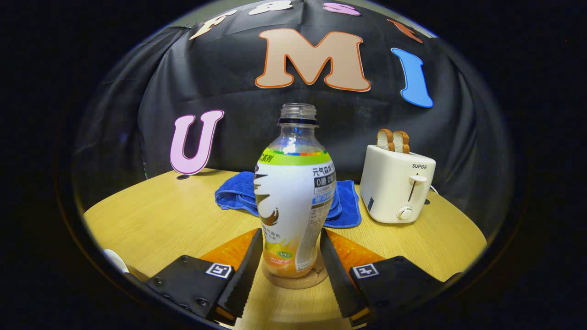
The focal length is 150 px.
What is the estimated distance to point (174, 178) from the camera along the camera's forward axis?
1.424 feet

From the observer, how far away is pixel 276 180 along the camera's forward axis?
0.283 feet

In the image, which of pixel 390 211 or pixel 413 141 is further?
pixel 413 141

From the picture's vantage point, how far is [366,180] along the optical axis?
352mm

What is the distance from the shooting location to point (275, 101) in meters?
0.421

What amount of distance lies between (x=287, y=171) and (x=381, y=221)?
0.907 ft

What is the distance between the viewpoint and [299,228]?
95 millimetres

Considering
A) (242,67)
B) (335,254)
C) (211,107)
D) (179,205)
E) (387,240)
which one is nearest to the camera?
(335,254)

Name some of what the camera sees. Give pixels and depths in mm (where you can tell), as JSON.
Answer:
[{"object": "round cork coaster", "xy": [296, 280]}, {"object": "folded blue towel", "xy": [238, 195], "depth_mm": 312}, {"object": "white toaster", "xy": [396, 183], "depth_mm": 217}]

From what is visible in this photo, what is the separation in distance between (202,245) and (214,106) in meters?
0.503

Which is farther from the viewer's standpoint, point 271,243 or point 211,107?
point 211,107

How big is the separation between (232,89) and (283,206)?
0.507 metres

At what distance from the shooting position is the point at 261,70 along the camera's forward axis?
380 millimetres

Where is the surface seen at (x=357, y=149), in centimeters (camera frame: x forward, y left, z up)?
(43.9, -20.3, 7.1)

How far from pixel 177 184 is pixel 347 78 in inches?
27.37

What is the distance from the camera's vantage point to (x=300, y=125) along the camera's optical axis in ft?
0.305

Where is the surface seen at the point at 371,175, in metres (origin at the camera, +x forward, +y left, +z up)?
(0.314, -0.183, -0.017)

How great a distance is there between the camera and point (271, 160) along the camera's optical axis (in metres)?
0.090
